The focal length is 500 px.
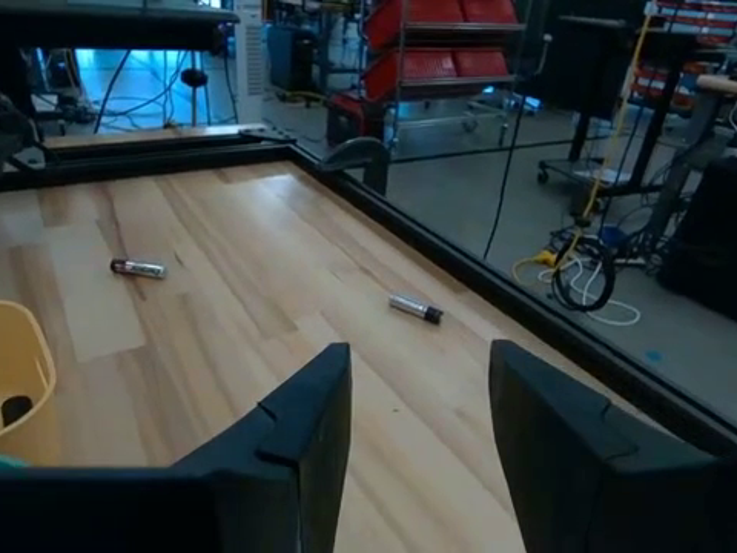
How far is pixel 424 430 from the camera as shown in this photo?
0.289m

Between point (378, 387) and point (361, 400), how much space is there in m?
0.016

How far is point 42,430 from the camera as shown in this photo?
204 millimetres

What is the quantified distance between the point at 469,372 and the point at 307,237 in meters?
0.218

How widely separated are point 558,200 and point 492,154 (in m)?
0.822

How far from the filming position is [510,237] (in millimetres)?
2379

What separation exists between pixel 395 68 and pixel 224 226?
293.8 cm

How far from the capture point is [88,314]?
349mm

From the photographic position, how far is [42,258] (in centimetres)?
40.3

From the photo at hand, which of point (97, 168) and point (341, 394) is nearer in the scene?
point (341, 394)

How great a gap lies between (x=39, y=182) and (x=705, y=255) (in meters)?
2.196

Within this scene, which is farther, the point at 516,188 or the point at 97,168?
the point at 516,188

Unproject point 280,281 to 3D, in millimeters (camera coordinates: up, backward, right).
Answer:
(-4, -409, -72)

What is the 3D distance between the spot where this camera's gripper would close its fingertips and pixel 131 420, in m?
0.223

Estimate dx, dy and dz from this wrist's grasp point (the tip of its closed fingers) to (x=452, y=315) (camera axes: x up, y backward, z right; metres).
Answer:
(-0.011, -0.283, 0.055)

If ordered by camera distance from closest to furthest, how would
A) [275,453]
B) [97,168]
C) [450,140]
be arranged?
[275,453]
[97,168]
[450,140]

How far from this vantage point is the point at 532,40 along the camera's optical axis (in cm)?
359.4

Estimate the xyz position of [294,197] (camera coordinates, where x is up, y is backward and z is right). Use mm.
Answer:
(88, -562, -83)

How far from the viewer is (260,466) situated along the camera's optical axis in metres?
0.060

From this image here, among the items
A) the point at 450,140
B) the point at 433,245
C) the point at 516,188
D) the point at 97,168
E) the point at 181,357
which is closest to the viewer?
the point at 181,357

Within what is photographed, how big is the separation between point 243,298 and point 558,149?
370.4 cm

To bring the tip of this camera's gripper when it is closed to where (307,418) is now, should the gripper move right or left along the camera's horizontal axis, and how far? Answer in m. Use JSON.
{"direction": "left", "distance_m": 0.018}

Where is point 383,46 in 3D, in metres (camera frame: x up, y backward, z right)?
(1.431, -3.138, 0.090)

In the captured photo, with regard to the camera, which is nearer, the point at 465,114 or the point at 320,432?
the point at 320,432

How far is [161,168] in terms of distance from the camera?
0.585m

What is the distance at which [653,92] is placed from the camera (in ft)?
9.245

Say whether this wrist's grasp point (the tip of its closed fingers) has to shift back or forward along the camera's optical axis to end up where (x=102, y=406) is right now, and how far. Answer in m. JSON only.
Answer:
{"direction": "forward", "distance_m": 0.170}
